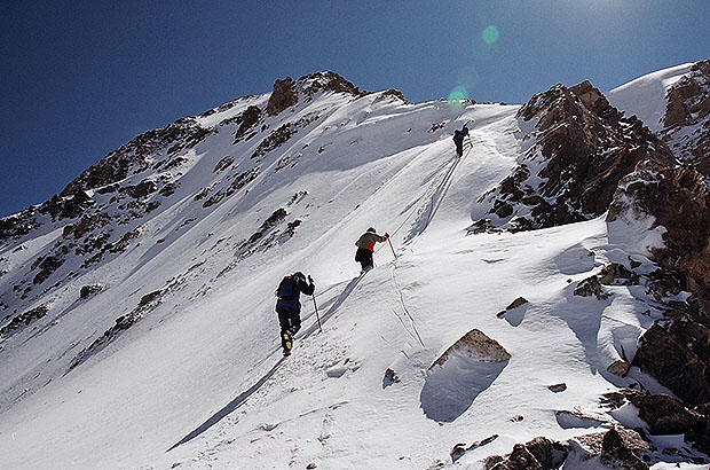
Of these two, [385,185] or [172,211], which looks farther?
[172,211]

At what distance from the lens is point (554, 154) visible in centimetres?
1245

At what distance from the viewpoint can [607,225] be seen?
7.09 metres

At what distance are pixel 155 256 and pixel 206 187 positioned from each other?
15420 mm

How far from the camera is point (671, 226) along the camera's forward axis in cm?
645

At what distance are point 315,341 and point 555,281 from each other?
5.00 meters

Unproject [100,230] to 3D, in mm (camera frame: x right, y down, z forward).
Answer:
(-35797, -563, 54969)

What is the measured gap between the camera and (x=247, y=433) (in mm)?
5898

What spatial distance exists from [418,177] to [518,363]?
15.7 m

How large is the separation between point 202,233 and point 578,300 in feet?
112

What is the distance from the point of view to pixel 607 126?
52.6 ft

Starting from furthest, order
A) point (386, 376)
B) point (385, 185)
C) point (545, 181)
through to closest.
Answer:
point (385, 185) → point (545, 181) → point (386, 376)

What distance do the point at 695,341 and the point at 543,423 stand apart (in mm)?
2484

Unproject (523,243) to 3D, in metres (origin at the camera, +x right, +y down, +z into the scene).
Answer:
(3.58, 0.18, 8.28)

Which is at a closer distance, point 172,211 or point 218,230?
point 218,230

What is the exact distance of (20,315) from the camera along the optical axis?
4162 cm

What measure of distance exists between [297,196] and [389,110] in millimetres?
17732

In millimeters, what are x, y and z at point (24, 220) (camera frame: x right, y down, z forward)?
(-56733, -2458, 67188)

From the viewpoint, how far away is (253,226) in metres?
29.2

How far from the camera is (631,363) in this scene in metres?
4.60

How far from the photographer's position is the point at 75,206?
63781mm

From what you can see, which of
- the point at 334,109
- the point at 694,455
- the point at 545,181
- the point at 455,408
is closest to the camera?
the point at 694,455

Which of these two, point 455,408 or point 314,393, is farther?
point 314,393
